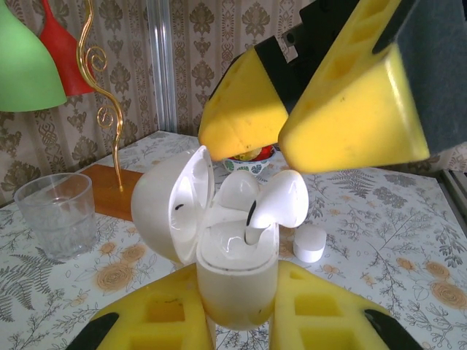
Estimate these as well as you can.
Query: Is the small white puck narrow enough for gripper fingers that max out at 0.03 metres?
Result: No.
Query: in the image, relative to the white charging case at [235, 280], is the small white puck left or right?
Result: right
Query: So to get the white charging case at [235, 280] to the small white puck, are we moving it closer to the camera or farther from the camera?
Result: farther
